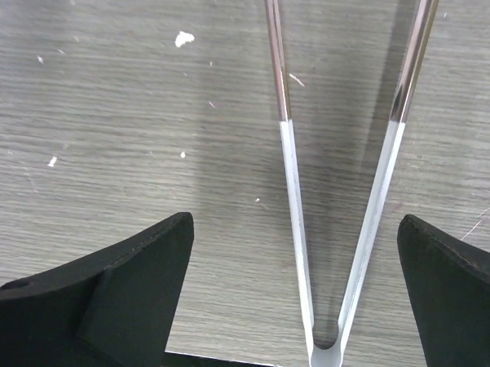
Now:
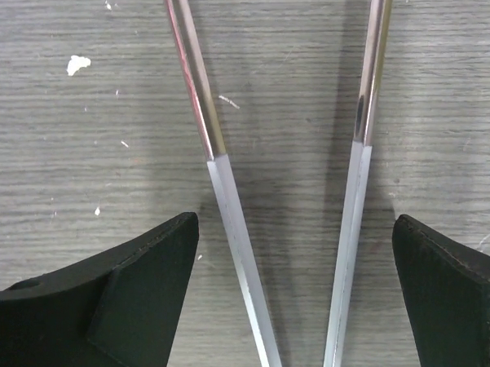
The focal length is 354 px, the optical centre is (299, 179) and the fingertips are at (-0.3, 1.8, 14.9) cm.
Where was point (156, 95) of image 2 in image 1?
[240, 69]
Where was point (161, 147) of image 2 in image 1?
[239, 109]
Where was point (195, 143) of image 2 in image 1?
[266, 109]
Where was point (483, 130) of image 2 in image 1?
out of view
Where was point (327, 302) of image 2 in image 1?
[353, 247]
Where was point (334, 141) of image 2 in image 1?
[373, 119]
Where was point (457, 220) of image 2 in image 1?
[464, 193]
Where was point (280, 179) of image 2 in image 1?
[328, 144]
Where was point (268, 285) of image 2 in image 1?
[309, 229]
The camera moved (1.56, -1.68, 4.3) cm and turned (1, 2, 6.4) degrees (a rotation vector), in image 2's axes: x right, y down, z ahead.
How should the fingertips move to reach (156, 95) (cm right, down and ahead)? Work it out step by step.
Same point in image 1: (240, 69)
Lens distortion: small
Corrected for the turn = (240, 69) rotated by (-1, -2, -6.4) degrees = (216, 83)
Disparity in x = 216 − 156 = 60 px
Pixels from centre = 216 − 299 = -83 px
Depth = (focal length × move right − pixels from centre × move ahead) / disparity = (354 × 1.56 − (-83) × 4.3) / 60 = (552.24 − (-356.9)) / 60 = 909.14 / 60 = 15.2 cm
Right of the camera = (x − centre x) × depth / focal length = (156 − 299) × 15.2 / 354 = -6.1 cm
Down from the camera = (y − centre y) × depth / focal length = (95 − 179) × 15.2 / 354 = -3.6 cm
From the fingertips = (right, down, depth) − fingertips = (-6.1, -3.6, 15.2) − (-0.3, 1.8, 14.9) = (-5.8, -5.4, 0.3) cm
Is that point where the fingertips would close? no
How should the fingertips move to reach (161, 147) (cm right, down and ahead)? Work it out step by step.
Same point in image 1: (239, 109)
Lens distortion: small
Corrected for the turn = (239, 109) rotated by (-1, -2, -6.4) degrees = (219, 123)
Disparity in x = 219 − 161 = 58 px
Pixels from centre = 219 − 299 = -80 px
Depth = (focal length × move right − pixels from centre × move ahead) / disparity = (354 × 1.56 − (-80) × 4.3) / 58 = (552.24 − (-344)) / 58 = 896.24 / 58 = 15.5 cm
Right of the camera = (x − centre x) × depth / focal length = (161 − 299) × 15.5 / 354 = -6.0 cm
Down from the camera = (y − centre y) × depth / focal length = (147 − 179) × 15.5 / 354 = -1.4 cm
From the fingertips = (right, down, depth) − fingertips = (-6.0, -1.4, 15.5) − (-0.3, 1.8, 14.9) = (-5.7, -3.2, 0.6) cm
Is that point where the fingertips would close? no
